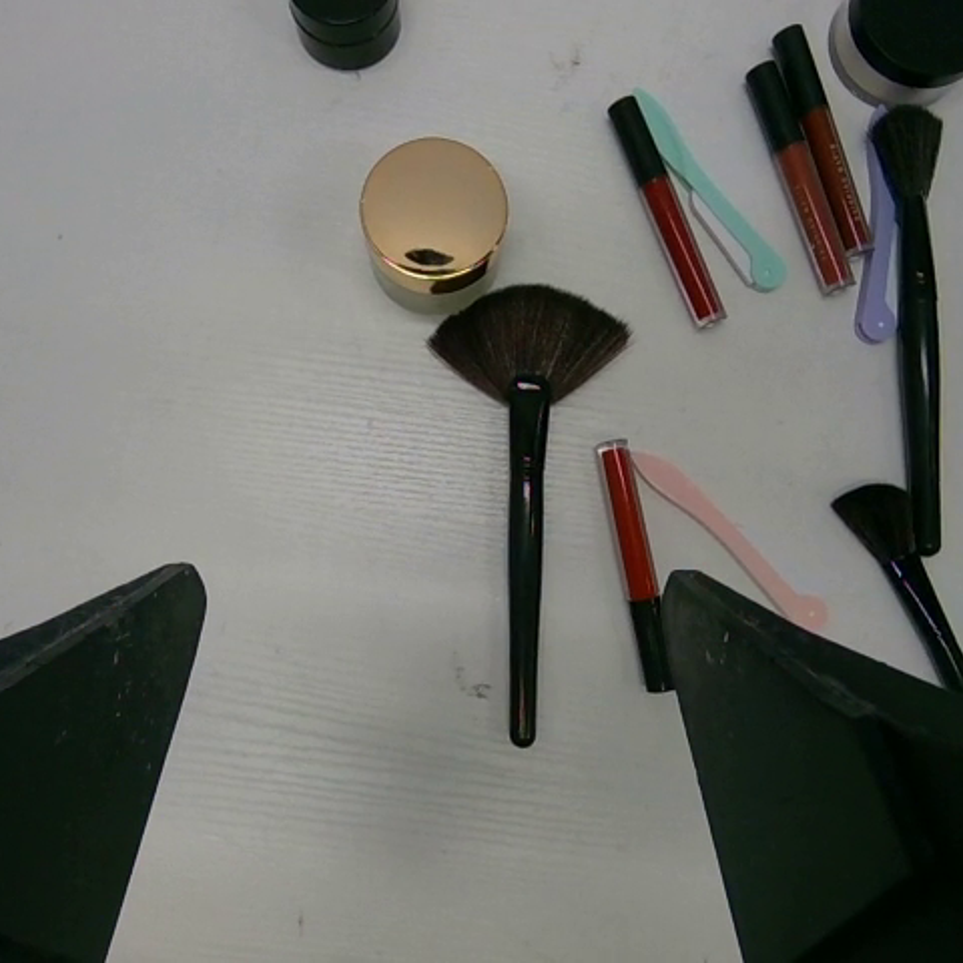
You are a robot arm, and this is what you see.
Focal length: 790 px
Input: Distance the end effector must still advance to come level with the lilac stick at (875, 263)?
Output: 8.1in
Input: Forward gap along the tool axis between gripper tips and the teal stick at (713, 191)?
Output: 9.2in
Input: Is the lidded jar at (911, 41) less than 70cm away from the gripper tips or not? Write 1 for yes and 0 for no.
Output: 1
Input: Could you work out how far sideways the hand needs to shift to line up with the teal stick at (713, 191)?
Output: 4.4in to the right
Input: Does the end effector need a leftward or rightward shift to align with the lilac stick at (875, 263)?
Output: right
